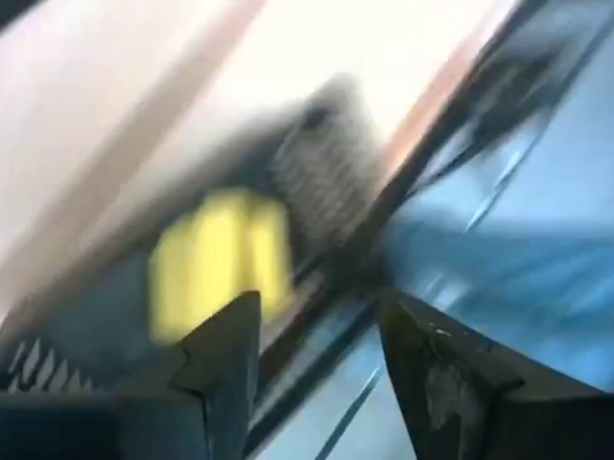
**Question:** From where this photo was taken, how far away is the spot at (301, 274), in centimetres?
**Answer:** 21.6 cm.

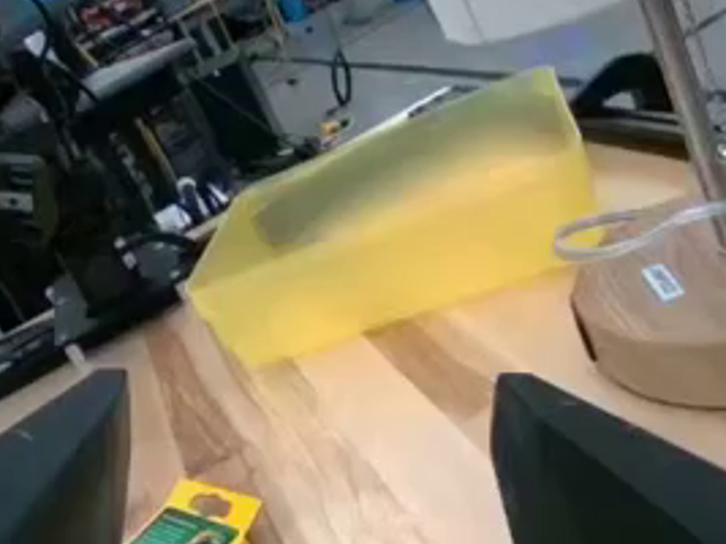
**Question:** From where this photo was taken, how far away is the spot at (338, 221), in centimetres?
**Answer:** 71.5 cm.

